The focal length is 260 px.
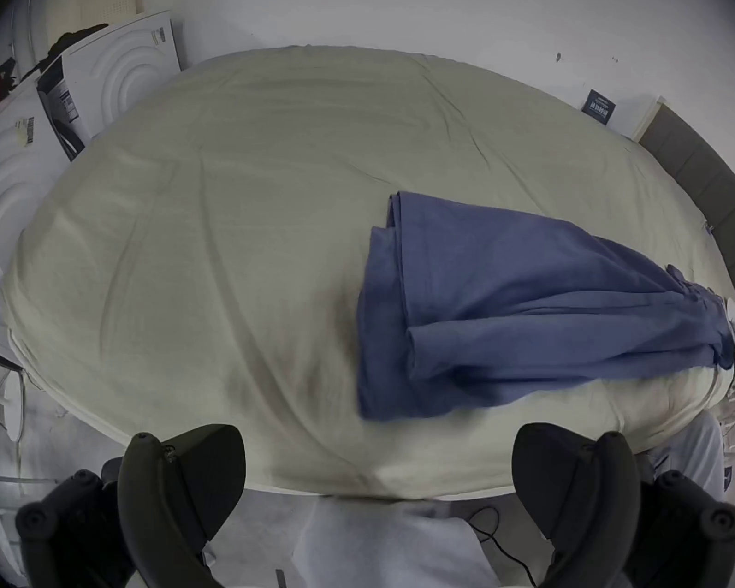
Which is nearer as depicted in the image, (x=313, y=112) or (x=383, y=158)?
(x=383, y=158)

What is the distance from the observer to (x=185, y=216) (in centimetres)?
20.8

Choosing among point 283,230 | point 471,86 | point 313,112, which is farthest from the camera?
point 471,86

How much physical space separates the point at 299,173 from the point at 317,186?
2.9 centimetres

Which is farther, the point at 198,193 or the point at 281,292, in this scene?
the point at 198,193

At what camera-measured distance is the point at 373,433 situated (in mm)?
150

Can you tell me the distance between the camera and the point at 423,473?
14.6cm

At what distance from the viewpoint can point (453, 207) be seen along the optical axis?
21.5 cm

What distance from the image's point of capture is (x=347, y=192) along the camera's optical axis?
229mm

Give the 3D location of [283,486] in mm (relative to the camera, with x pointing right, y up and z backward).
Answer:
(-56, -123, -134)

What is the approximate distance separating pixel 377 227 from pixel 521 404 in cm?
18.0

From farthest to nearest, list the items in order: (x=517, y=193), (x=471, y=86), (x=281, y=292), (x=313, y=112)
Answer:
(x=471, y=86), (x=313, y=112), (x=517, y=193), (x=281, y=292)

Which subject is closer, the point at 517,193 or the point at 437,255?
the point at 437,255

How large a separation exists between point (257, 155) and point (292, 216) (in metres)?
0.115

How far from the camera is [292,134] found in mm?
275

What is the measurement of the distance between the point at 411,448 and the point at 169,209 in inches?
11.99

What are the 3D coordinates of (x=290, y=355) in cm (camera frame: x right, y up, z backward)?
(-5.0, -3.9, -16.2)

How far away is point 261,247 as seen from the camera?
0.195 meters

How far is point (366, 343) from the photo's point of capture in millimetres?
164

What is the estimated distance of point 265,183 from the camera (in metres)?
0.229

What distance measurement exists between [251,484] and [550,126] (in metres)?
0.736

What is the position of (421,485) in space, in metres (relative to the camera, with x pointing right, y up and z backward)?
(0.036, -0.131, -0.145)

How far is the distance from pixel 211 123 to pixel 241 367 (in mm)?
372
